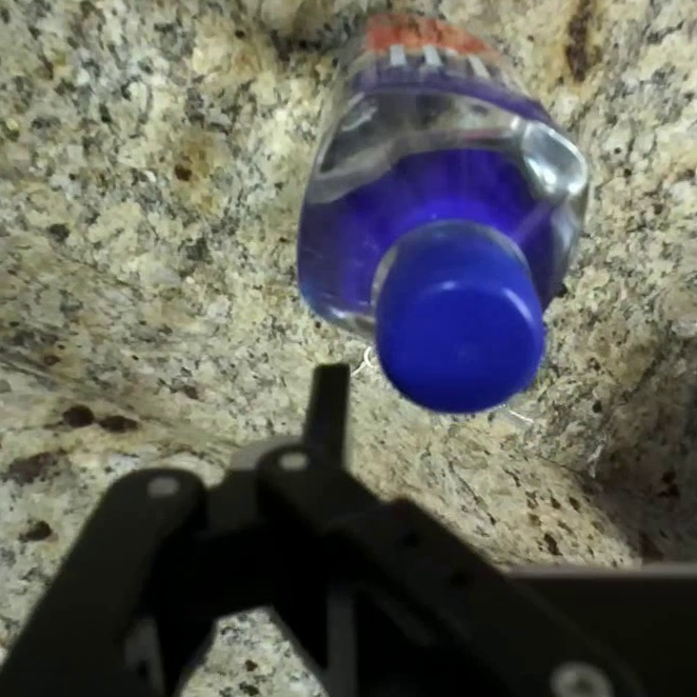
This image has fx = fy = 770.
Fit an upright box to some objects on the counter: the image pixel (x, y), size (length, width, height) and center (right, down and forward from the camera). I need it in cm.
- bottle with blue cap: [441, 219]; [6.5, 5.1, 18.1]; [1.9, -5.6, 20.4] cm

